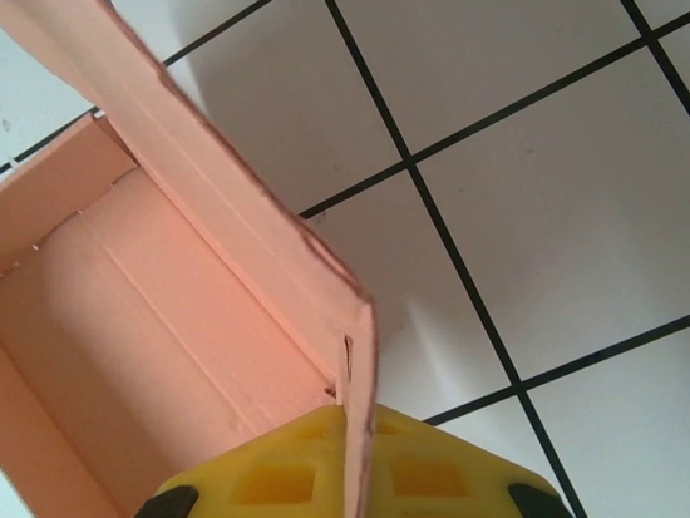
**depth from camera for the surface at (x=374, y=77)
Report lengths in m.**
Roughly 0.211 meters from the viewpoint.

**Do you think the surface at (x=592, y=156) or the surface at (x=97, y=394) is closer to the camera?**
Should be the surface at (x=592, y=156).

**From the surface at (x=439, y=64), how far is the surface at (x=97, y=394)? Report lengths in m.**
Around 0.208 meters, point to point.

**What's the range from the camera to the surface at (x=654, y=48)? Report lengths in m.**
Looks like 0.184 meters.

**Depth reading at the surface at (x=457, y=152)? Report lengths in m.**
It's about 0.201 meters away.

